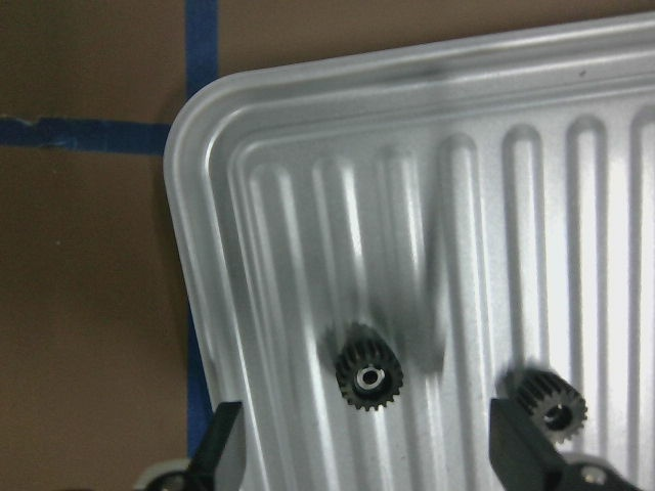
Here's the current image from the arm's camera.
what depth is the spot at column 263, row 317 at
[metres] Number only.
0.165
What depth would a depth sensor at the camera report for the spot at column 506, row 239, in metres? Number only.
0.159
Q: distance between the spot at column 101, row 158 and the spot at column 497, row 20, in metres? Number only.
0.133
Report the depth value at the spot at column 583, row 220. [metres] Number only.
0.158
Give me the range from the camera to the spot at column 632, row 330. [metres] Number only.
0.167
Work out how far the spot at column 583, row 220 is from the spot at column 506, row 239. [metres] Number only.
0.026
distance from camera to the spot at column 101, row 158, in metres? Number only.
0.155
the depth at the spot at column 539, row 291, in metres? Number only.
0.163
